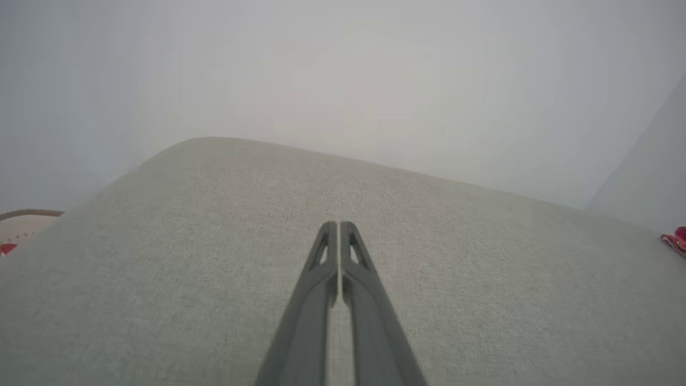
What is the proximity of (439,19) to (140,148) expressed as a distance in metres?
0.80

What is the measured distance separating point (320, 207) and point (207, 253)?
0.13 meters

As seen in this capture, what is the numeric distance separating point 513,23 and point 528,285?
515 millimetres

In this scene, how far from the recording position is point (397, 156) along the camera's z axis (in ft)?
2.23

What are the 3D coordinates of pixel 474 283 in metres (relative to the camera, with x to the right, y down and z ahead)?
(0.133, 0.097, 0.261)

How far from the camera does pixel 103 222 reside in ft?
0.84

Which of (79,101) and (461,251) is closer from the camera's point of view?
(461,251)

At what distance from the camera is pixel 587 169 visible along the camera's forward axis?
0.68 m

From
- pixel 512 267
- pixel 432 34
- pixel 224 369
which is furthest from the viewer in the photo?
pixel 432 34

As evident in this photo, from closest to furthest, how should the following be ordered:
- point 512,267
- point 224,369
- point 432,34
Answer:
point 224,369 → point 512,267 → point 432,34

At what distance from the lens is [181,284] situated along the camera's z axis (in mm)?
212

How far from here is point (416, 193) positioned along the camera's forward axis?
39.1cm

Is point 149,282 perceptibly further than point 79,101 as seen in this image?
No

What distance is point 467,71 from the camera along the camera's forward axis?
1.866ft

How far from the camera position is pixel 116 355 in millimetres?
165

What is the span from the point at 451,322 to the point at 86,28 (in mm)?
876

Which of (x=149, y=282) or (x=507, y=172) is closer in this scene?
(x=149, y=282)

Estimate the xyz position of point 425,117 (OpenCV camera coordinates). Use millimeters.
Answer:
(202, -166, 624)

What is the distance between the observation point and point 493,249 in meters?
0.31

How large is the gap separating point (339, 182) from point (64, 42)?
0.73 metres

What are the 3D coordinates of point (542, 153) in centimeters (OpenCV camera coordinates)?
(51.4, -8.7, 65.9)

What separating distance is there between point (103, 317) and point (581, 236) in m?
0.55

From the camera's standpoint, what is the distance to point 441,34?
531 millimetres
